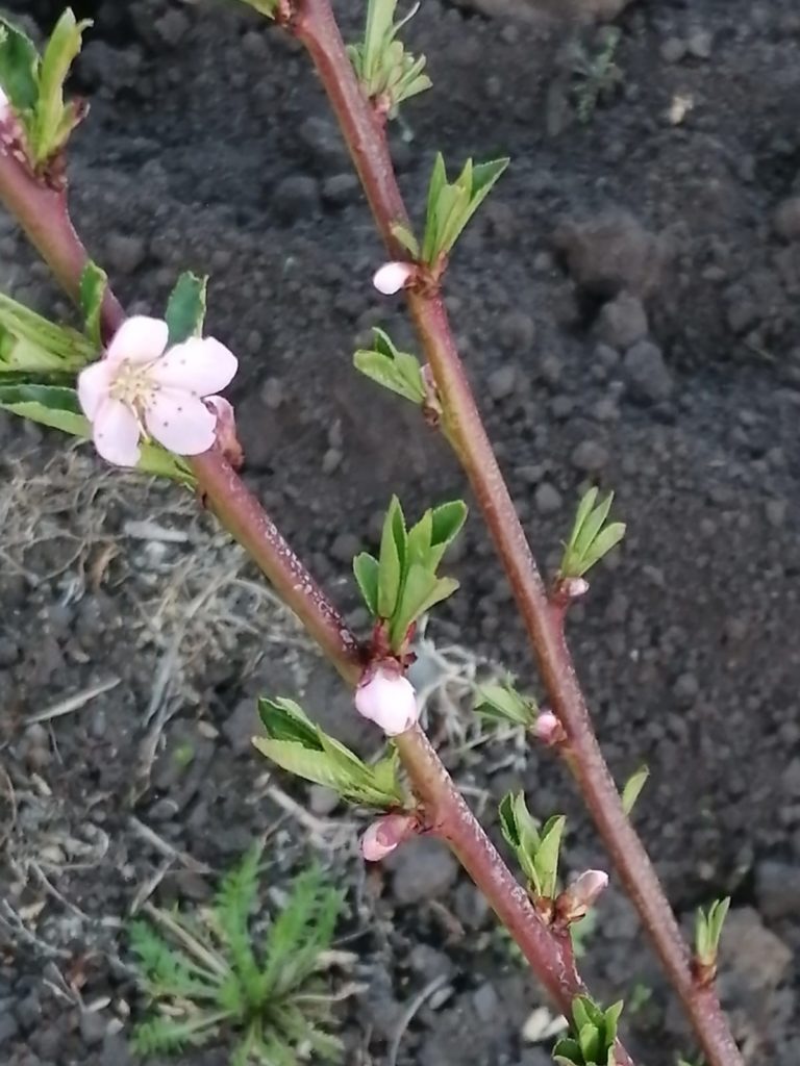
<question>What's your best estimate of how long the flower petal at pixel x=196, y=366 is? I need it in millimeters. Just the number.</question>
<answer>16</answer>
<question>Set the gripper width for the pink flower bud at pixel x=388, y=700: how wide is it? I need it in millimeters. Just the number.</question>
<answer>12</answer>
<question>What is the longest measurement of the green leaf at pixel x=54, y=86? I need it in millimeters. Just the number.</question>
<answer>28</answer>
<question>Measure the width of the open flower at pixel x=152, y=390 from the image. I need it in millimeters. Just the number.</question>
<answer>28</answer>
<question>The flower petal at pixel x=196, y=366: how wide? I need it in millimeters. Just the number.</question>
<answer>11</answer>
